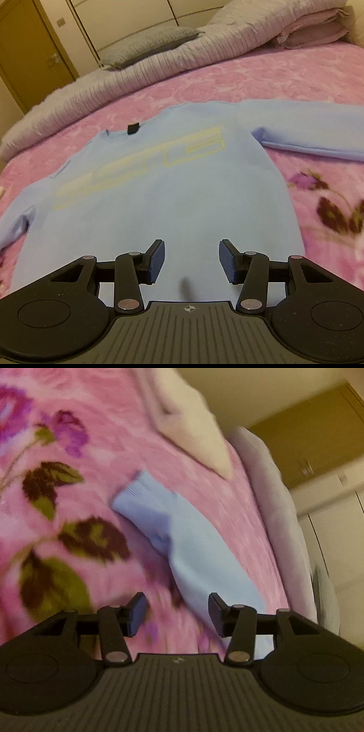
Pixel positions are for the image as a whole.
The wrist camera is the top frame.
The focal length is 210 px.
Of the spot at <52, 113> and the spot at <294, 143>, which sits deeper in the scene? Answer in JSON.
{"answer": "spot at <52, 113>"}
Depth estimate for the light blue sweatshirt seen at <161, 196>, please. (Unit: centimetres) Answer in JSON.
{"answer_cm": 28.6}
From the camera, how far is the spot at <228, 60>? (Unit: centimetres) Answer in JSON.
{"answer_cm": 68.3}
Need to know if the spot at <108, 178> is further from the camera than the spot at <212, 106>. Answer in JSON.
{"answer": false}
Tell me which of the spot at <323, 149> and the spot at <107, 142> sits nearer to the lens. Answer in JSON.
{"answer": "spot at <323, 149>"}
